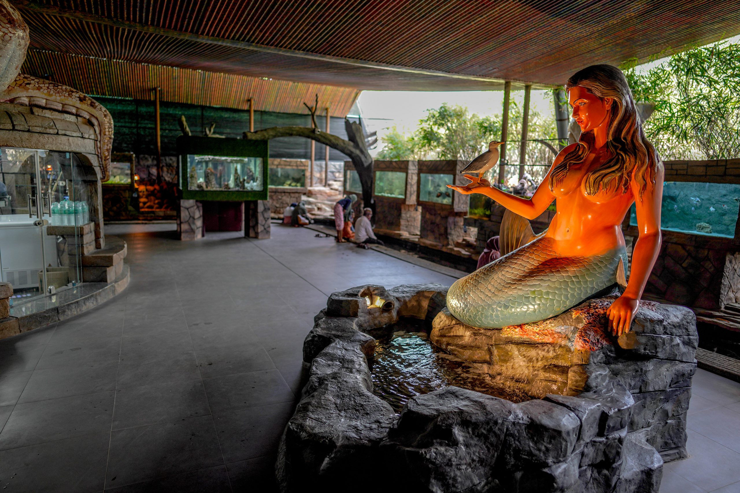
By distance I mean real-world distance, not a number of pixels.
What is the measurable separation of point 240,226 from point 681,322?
10.8m

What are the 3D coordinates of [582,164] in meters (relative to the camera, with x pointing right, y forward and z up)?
(1.23, 2.64, 0.48)

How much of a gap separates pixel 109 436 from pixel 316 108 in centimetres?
1450

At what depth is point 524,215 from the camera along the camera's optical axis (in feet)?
9.86

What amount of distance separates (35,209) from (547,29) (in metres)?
7.11

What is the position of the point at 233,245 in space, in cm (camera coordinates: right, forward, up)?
(-296, 992, 3)

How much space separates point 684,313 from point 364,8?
17.7 ft

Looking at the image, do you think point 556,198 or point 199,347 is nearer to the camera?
point 556,198

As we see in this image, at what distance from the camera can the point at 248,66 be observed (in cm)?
1010

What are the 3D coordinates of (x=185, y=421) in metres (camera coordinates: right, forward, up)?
(-1.19, 2.94, -1.13)

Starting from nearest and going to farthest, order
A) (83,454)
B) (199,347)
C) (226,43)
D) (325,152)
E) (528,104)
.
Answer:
(83,454)
(199,347)
(226,43)
(528,104)
(325,152)

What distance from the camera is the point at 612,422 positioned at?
2.10 meters

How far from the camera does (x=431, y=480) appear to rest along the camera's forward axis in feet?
5.80

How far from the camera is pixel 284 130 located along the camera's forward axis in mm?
12398

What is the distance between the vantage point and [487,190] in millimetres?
2908

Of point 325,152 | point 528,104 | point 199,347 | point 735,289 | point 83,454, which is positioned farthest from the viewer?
point 325,152

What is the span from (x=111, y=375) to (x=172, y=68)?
12.9 meters

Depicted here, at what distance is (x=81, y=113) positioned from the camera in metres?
5.62

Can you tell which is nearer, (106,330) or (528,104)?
(106,330)

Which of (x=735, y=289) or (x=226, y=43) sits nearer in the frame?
(x=735, y=289)

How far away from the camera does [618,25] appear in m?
6.62

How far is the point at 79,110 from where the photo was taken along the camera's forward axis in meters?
5.58

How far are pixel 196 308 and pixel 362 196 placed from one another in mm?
9047
